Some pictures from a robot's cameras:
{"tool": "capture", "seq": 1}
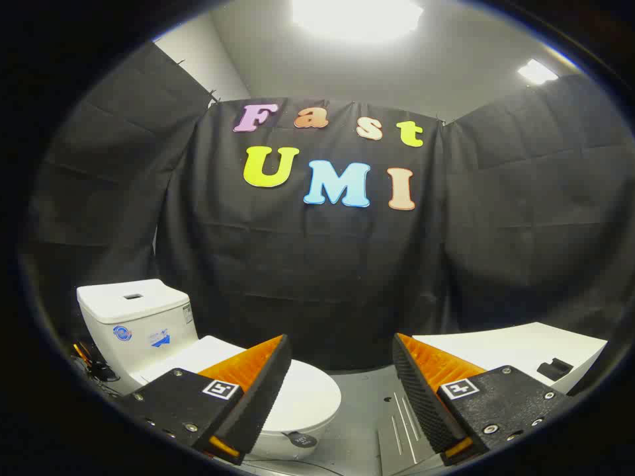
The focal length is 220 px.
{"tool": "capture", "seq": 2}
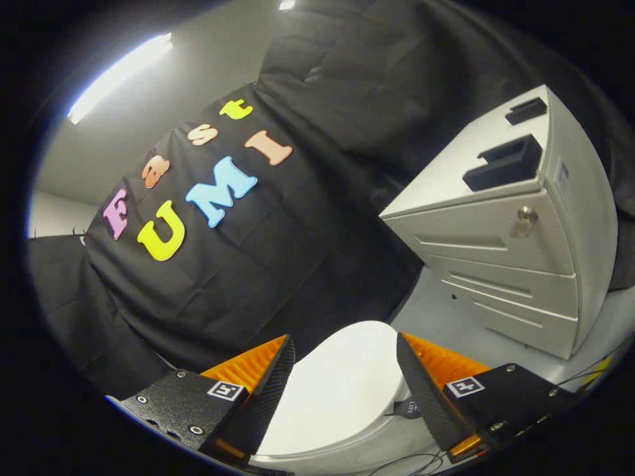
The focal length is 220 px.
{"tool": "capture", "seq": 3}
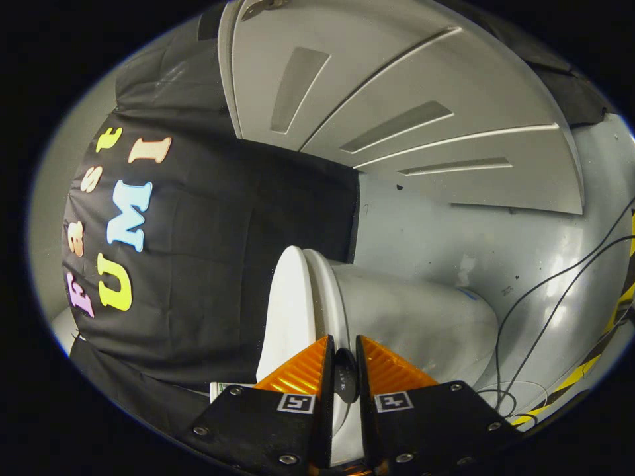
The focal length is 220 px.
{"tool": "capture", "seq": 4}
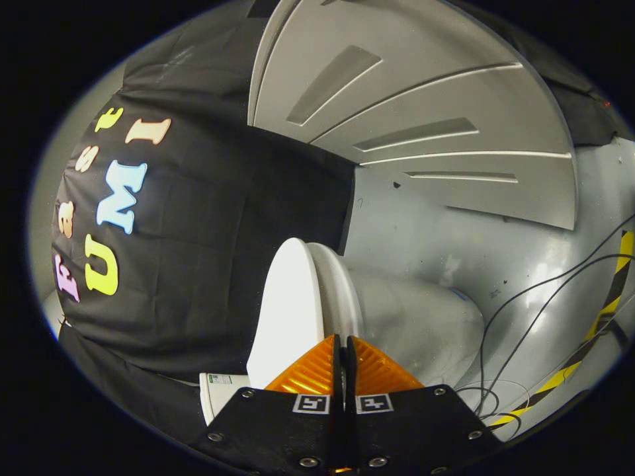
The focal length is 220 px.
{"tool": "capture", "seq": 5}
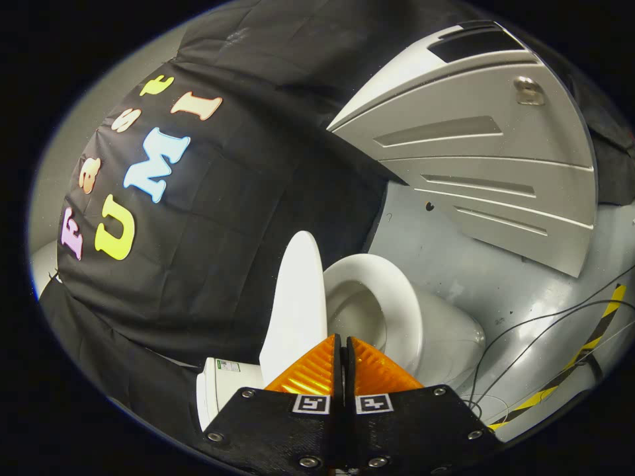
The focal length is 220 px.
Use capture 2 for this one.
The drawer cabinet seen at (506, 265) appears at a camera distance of 21 cm.
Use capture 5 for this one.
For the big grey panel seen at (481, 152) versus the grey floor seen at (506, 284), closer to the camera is the big grey panel.
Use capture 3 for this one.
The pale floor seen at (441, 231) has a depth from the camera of 57 cm.
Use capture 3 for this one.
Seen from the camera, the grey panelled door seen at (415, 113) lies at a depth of 15 cm.
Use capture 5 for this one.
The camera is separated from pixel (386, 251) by 99 cm.
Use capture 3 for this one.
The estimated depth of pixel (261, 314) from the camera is 97 cm.
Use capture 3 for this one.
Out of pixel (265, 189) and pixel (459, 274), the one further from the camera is pixel (265, 189).
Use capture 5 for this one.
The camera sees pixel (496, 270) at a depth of 47 cm.
